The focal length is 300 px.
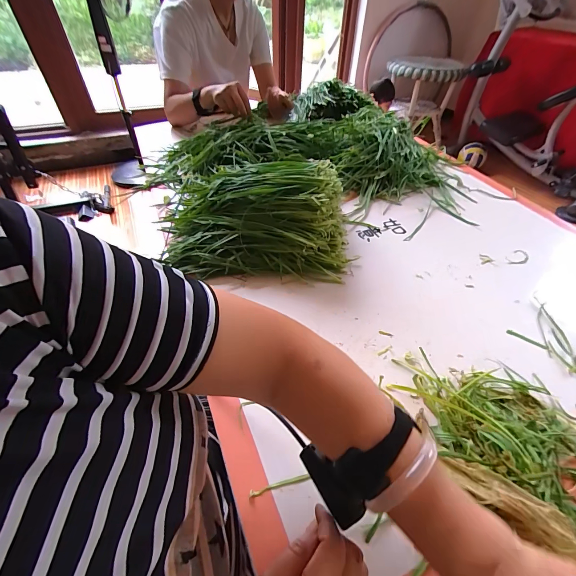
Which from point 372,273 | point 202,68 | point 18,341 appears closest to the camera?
point 18,341

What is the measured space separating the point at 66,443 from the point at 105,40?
2.301 m

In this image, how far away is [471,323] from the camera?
458 millimetres

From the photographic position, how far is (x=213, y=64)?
3.350 feet

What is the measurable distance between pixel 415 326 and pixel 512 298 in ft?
0.613

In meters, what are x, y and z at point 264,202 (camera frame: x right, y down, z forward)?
(-0.039, -0.140, 0.495)

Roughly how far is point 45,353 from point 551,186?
2.902m

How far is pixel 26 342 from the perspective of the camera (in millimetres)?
146

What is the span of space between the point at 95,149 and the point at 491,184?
2637 mm

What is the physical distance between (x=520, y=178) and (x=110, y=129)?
304.7 centimetres

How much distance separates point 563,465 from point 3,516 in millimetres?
474

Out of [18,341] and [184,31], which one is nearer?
[18,341]

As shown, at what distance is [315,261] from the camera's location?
0.502m

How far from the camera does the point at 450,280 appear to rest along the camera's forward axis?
1.706ft

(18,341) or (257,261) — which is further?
(257,261)

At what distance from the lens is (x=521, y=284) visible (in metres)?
0.512

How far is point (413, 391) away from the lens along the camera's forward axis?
0.374 metres

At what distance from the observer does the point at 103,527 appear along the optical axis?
0.561 ft

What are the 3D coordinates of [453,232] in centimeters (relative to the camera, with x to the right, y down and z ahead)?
(33.2, -11.2, 60.8)

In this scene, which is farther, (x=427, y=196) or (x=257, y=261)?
(x=427, y=196)

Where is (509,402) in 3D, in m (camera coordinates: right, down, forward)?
(0.266, 0.138, 0.365)

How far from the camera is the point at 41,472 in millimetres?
148

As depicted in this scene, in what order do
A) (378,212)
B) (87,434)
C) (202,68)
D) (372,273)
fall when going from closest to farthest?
(87,434), (372,273), (378,212), (202,68)
